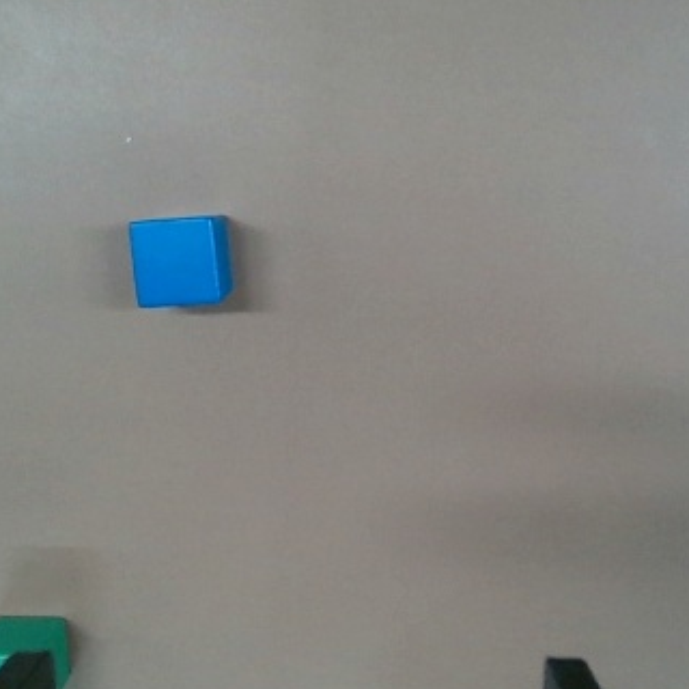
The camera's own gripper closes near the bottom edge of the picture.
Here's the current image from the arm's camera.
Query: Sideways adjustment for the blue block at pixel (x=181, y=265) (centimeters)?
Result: left: 9.1 centimeters
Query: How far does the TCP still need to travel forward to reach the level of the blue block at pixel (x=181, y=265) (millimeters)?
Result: 335 millimeters
